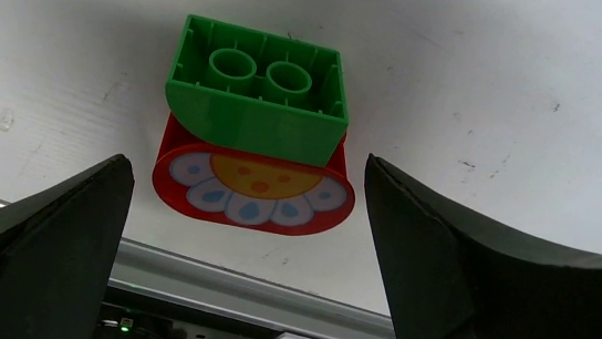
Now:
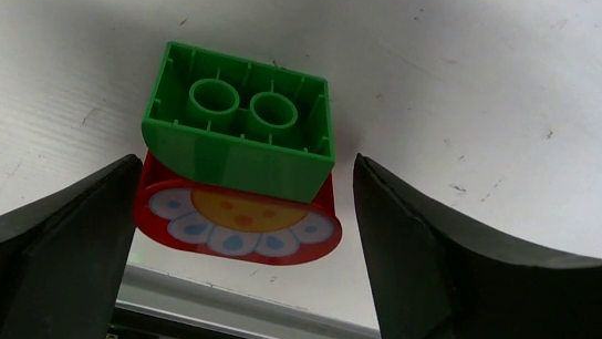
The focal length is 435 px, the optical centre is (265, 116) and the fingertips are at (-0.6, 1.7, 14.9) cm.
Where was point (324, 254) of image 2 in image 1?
[338, 222]
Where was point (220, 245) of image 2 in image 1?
[237, 213]
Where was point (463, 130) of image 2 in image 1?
[471, 103]
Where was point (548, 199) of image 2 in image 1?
[556, 176]
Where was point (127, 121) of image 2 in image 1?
[147, 96]
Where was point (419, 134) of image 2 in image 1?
[429, 107]
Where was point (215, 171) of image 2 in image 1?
[234, 133]
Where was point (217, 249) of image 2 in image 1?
[234, 218]
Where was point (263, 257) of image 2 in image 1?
[278, 226]
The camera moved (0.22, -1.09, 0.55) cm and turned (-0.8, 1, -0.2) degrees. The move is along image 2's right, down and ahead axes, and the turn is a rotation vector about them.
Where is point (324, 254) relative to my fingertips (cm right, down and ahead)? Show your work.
In image 1: (338, 222)
Lens distortion: small
Corrected for the turn = (338, 222) rotated by (0.8, -1, 0.2) degrees = (330, 216)
Shift in y = 216 − 254 = -38 px
Pixels from centre = 216 − 116 = 100 px
Depth = (focal length × move down − pixels from centre × move ahead) / shift = (435 × (-1.09) − 100 × 0.55) / (-38) = (-474.15 − 55) / (-38) = -529.15 / (-38) = 13.9 cm
Right of the camera = (x − centre x) × depth / focal length = (324 − 265) × 13.9 / 435 = 1.9 cm
Down from the camera = (y − centre y) × depth / focal length = (254 − 116) × 13.9 / 435 = 4.4 cm
From the fingertips = (right, down, depth) − fingertips = (1.9, 4.4, 13.9) − (-0.6, 1.7, 14.9) = (2.5, 2.7, -1.0) cm
Between the fingers? maybe
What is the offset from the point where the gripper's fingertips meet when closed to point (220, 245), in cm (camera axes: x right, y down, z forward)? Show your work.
In image 1: (237, 213)
Lens distortion: small
Corrected for the turn = (237, 213) rotated by (0.8, -1, 0.2) degrees = (229, 207)
Shift in y = 207 − 245 = -38 px
Pixels from centre = 207 − 116 = 91 px
Depth = (focal length × move down − pixels from centre × move ahead) / shift = (435 × (-1.09) − 91 × 0.55) / (-38) = (-474.15 − 50.05) / (-38) = -524.2 / (-38) = 13.8 cm
Right of the camera = (x − centre x) × depth / focal length = (220 − 265) × 13.8 / 435 = -1.4 cm
Down from the camera = (y − centre y) × depth / focal length = (245 − 116) × 13.8 / 435 = 4.1 cm
From the fingertips = (right, down, depth) − fingertips = (-1.4, 4.1, 13.8) − (-0.6, 1.7, 14.9) = (-0.8, 2.4, -1.1) cm
Between the fingers? maybe
